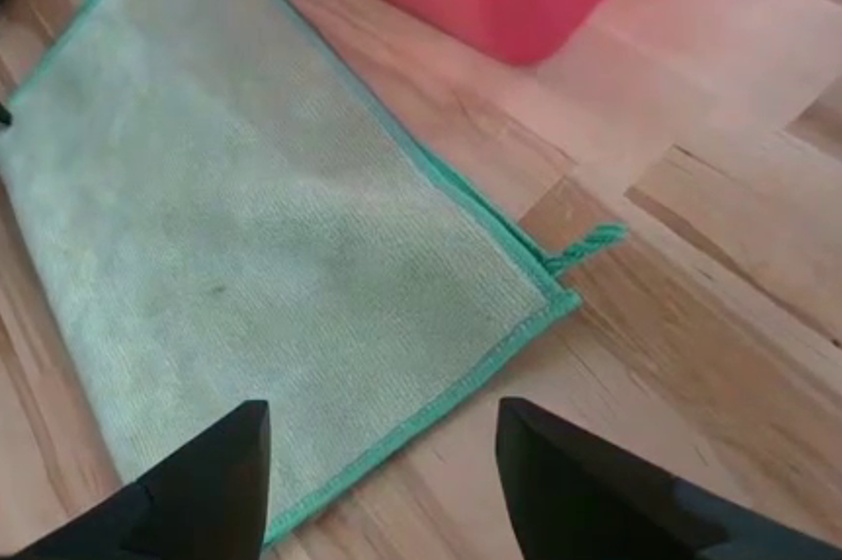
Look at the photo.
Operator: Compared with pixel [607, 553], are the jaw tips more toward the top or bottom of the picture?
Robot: top
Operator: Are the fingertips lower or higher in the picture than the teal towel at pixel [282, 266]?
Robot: lower
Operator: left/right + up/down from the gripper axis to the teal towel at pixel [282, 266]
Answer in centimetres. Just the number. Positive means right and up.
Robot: (-3.3, -2.3)
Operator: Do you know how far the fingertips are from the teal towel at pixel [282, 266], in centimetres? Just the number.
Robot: 18.5
